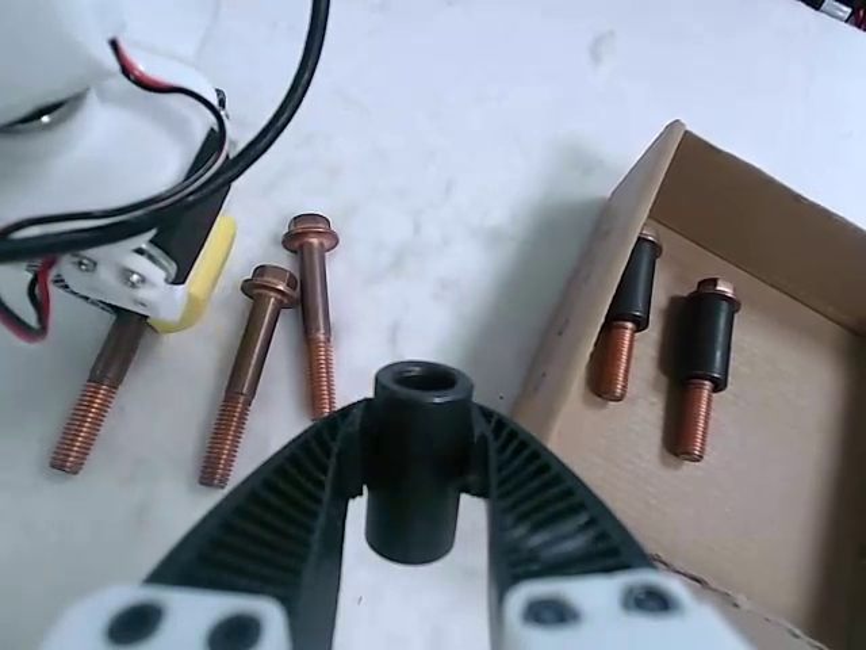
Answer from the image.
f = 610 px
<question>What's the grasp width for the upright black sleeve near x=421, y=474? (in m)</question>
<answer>To grasp the upright black sleeve near x=421, y=474, the gripper must open about 0.022 m.</answer>
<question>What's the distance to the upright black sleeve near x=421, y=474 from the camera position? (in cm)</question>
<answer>In this image, the depth of the upright black sleeve near x=421, y=474 is roughly 11.9 cm.</answer>
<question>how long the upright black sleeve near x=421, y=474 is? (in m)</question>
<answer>In the real world, the longest dimension of the upright black sleeve near x=421, y=474 is about 0.042 m.</answer>
